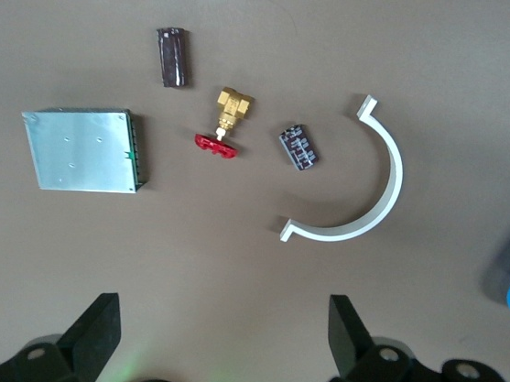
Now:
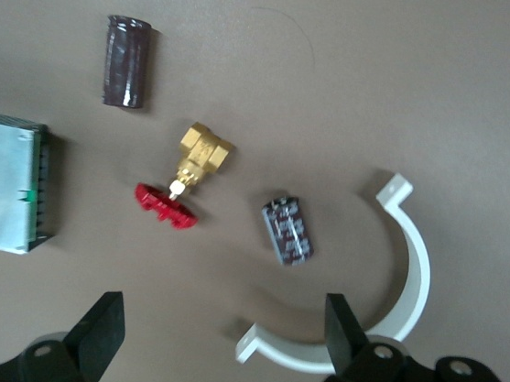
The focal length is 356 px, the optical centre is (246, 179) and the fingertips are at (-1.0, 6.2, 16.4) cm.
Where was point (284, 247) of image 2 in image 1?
[297, 158]
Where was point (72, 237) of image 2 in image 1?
[159, 180]
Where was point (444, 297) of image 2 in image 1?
[419, 176]
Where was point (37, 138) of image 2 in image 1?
[128, 117]
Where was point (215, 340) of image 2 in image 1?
[265, 233]
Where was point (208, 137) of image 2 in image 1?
[234, 95]
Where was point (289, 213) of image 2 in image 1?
[296, 135]
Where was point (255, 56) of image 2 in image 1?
[255, 33]
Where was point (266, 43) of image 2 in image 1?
[261, 23]
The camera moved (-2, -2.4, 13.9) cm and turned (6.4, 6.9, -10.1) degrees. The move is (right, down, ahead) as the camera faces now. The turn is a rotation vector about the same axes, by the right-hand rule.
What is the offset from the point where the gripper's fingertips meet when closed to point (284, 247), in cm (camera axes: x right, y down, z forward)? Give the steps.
In image 1: (297, 158)
Lens distortion: small
Corrected for the turn = (297, 158) rotated by (-6.4, -6.9, 10.1) degrees = (253, 203)
Disparity in y = 203 - 247 = -44 px
Pixels from centre = 203 - 179 = 24 px
Depth = (focal length * move down - pixels from centre * move ahead) / disparity = (356 * (-2.4) - 24 * 13.9) / (-44) = (-854.4 - 333.6) / (-44) = -1188 / (-44) = 27.0 cm
Right of the camera = (x - centre x) * depth / focal length = (284 - 246) * 27.0 / 356 = 2.9 cm
Down from the camera = (y - centre y) * depth / focal length = (247 - 179) * 27.0 / 356 = 5.2 cm
From the fingertips = (right, down, depth) - fingertips = (2.9, 5.2, 27.0) - (-1.0, 6.2, 16.4) = (3.9, -1.0, 10.6) cm
Would closing now pinch that exact spot? no
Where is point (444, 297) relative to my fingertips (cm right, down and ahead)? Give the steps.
In image 1: (419, 176)
Lens distortion: small
Corrected for the turn = (419, 176) rotated by (-6.4, -6.9, 10.1) degrees = (365, 241)
Disparity in x = 365 - 444 = -79 px
Pixels from centre = 365 - 246 = 119 px
Depth = (focal length * move right - pixels from centre * move ahead) / disparity = (356 * (-2) - 119 * 13.9) / (-79) = (-712 - 1654.1) / (-79) = -2366.1 / (-79) = 30.0 cm
Right of the camera: about 16.9 cm
Down from the camera: about 10.0 cm
From the fingertips = (right, down, depth) - fingertips = (16.9, 10.0, 30.0) - (-1.0, 6.2, 16.4) = (17.9, 3.8, 13.6) cm
Would closing now pinch that exact spot? no
